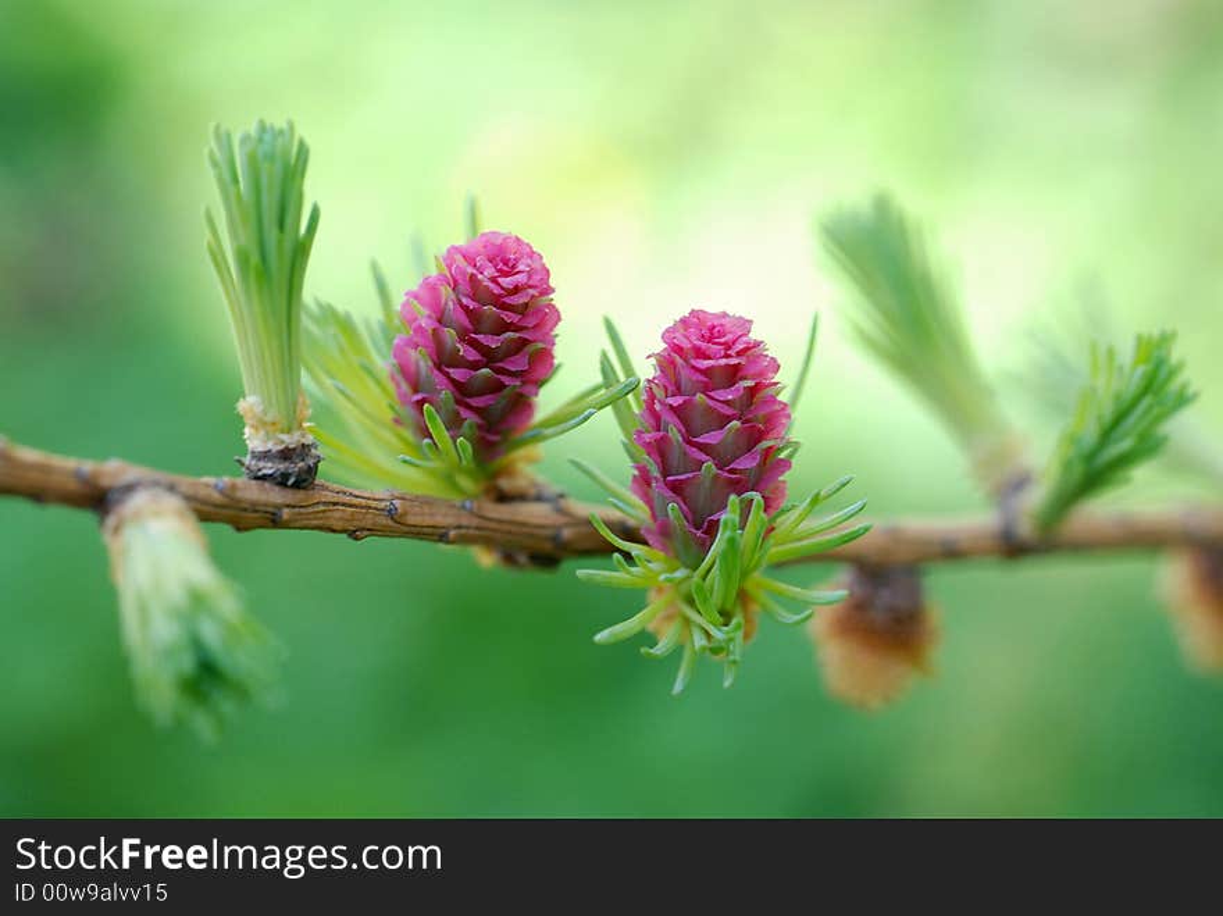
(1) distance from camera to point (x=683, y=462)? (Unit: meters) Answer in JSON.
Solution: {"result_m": 0.111}
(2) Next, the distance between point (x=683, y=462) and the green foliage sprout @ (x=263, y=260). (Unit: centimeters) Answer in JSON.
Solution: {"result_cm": 2.8}
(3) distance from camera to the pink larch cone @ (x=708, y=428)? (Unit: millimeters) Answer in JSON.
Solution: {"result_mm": 110}
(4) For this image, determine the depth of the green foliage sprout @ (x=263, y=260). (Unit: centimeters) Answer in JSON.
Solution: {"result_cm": 10.7}
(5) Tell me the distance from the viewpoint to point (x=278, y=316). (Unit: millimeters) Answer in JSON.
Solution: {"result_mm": 109}
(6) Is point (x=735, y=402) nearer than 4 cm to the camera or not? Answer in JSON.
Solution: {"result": false}
